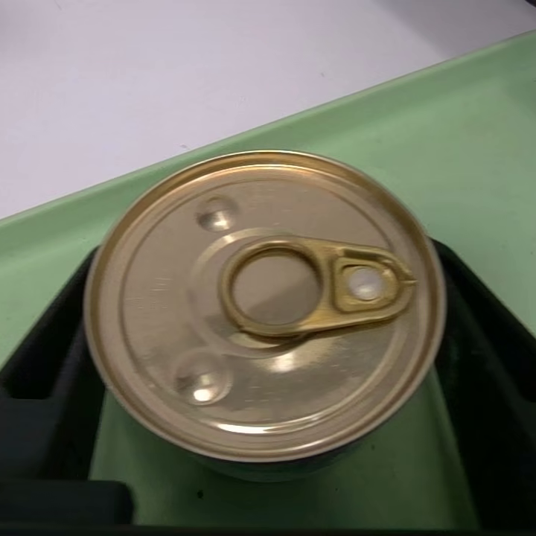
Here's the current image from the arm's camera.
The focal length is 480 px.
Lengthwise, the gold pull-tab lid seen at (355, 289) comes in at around 0.033 m.
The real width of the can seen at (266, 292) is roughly 0.060 m.
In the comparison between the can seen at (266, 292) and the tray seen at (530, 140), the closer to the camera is the can.
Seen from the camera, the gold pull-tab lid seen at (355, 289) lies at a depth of 0.081 m.
